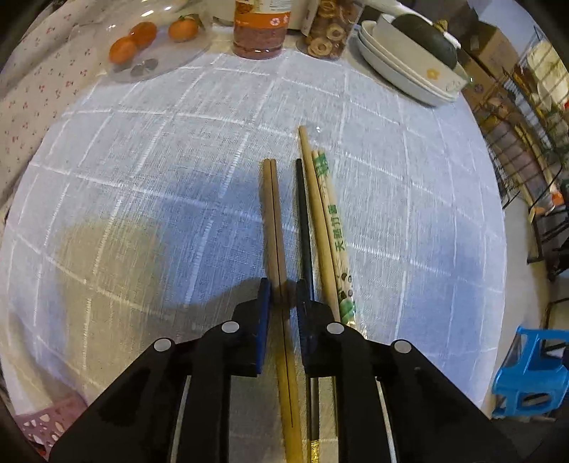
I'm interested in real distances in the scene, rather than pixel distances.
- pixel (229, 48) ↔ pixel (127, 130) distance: 5.9 inches
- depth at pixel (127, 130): 5.2 inches
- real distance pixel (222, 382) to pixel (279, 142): 5.9 inches
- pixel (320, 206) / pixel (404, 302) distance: 3.7 inches
